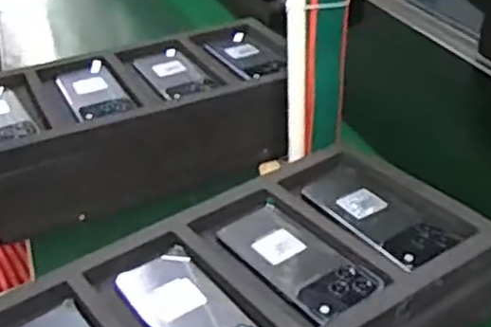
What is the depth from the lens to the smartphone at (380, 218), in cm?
65.1
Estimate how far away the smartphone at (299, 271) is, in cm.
61.1
